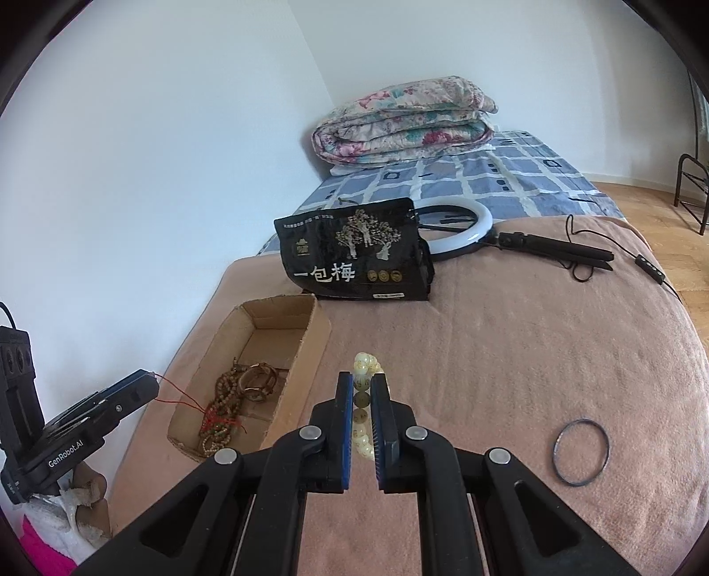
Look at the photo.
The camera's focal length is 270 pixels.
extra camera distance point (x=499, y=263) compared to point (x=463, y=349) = 0.082 m
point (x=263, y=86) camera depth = 0.727 m
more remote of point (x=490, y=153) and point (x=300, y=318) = point (x=490, y=153)
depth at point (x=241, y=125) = 0.670 m
